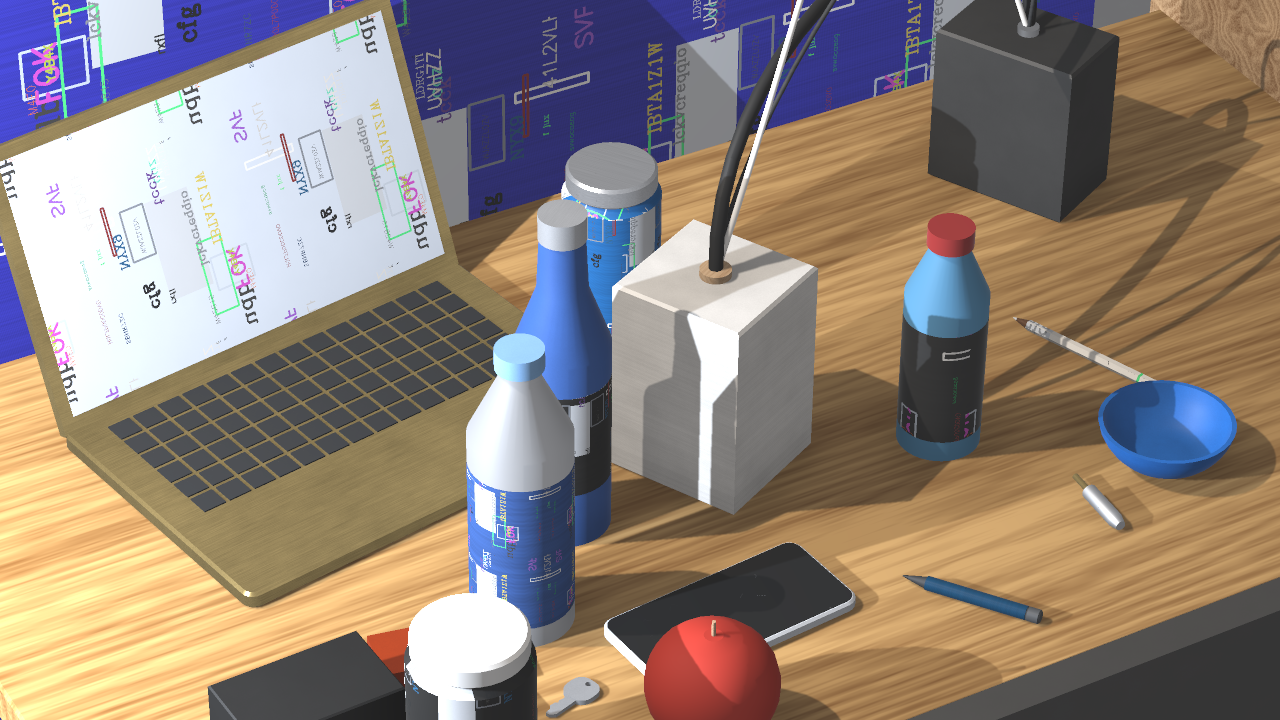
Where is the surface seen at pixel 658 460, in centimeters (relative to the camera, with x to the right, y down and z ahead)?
(1.2, 6.4, 250.7)

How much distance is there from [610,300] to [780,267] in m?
0.162

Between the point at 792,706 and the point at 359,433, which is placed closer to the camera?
the point at 792,706

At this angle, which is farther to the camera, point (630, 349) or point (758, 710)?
point (630, 349)

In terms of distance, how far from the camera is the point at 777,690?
2294mm

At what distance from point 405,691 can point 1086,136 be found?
75.1cm

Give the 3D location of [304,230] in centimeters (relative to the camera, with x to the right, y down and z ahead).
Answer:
(-22.2, -8.6, 262.0)

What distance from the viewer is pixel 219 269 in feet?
8.483

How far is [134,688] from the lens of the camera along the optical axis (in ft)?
7.729

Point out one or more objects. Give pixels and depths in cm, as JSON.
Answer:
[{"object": "plug", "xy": [1100, 504], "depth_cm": 249.1}]

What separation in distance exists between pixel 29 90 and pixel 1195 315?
0.798 metres

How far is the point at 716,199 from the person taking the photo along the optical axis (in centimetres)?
244.3

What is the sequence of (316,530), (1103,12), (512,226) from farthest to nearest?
(1103,12)
(512,226)
(316,530)

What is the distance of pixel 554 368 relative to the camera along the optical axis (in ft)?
7.825

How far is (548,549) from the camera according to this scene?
2.349 meters

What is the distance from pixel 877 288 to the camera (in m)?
2.695

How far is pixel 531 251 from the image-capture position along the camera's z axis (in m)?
2.727

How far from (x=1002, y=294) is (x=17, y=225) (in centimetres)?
66.9
